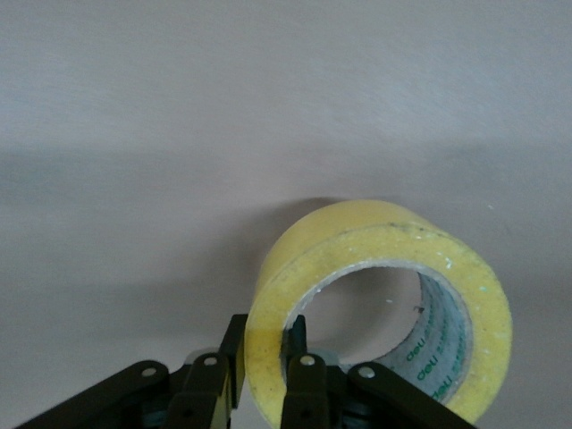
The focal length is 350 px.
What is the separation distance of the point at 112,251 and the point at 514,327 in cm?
26.5

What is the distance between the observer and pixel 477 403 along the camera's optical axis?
14.8 cm

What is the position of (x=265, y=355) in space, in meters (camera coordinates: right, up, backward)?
(-0.009, -0.056, -0.142)

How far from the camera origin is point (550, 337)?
243 millimetres

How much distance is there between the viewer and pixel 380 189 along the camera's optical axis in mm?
203

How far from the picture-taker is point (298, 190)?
0.650 ft

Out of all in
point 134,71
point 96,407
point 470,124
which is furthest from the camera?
point 470,124

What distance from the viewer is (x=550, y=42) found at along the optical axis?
19.7 cm

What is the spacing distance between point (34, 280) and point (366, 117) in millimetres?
207

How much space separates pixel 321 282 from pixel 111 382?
7.8cm

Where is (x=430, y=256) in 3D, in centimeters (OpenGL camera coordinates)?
(5.4, -1.4, -13.3)

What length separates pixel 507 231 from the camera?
8.69 inches

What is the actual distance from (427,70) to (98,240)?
0.206 metres

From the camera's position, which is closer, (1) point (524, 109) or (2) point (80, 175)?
(2) point (80, 175)

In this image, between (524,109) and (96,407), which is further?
(524,109)

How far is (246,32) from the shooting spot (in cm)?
17.7

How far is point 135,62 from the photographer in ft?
0.569

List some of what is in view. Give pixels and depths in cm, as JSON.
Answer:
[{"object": "tape", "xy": [380, 304], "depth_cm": 21.6}]
